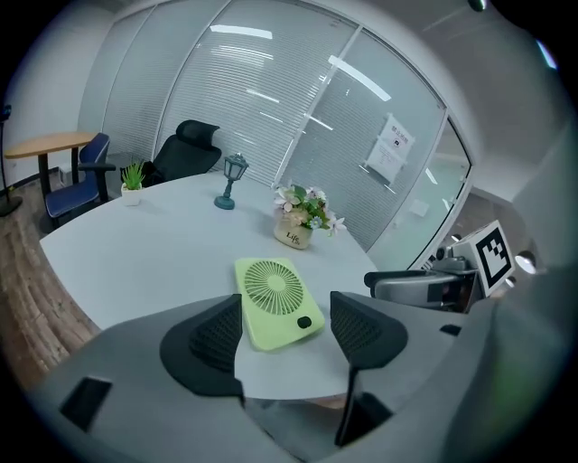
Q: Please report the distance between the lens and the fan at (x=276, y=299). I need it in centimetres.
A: 20.4 centimetres
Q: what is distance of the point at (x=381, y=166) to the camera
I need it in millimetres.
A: 908 millimetres
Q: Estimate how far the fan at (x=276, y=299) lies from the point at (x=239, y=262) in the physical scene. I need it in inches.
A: 3.7 inches
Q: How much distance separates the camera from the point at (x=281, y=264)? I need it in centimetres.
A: 28.1 centimetres
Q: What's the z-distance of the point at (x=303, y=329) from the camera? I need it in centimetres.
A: 18.1 centimetres
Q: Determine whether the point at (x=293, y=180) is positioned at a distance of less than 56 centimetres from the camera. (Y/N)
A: N
